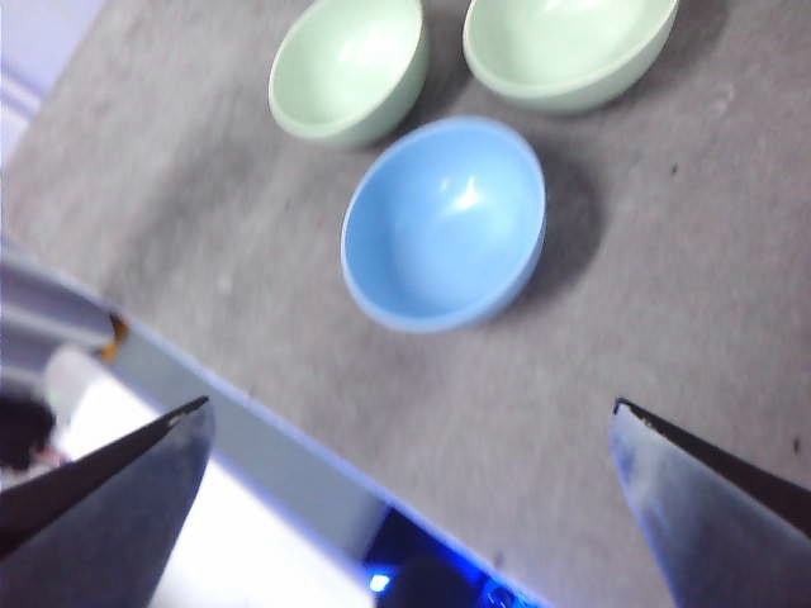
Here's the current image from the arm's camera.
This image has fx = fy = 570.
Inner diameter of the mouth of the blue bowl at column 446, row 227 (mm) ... 132 mm
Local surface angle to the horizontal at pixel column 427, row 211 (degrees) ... 37°
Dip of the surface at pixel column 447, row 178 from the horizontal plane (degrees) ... 56°
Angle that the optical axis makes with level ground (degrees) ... 57°
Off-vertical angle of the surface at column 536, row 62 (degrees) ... 64°
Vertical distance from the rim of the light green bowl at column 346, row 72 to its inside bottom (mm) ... 52 mm
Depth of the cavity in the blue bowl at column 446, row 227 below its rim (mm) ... 52 mm
